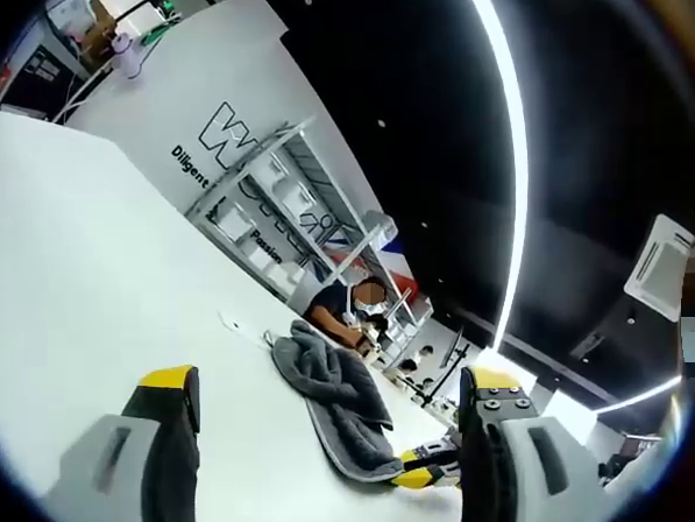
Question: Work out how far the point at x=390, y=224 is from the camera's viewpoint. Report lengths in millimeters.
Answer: ~3106mm

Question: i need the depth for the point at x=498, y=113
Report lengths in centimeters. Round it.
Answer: ~150cm

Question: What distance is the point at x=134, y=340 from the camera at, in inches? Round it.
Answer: ~5in

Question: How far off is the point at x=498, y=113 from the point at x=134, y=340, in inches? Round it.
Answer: ~94in

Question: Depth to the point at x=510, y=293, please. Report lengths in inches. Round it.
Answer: ~113in

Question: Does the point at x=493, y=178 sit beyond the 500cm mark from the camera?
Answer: no

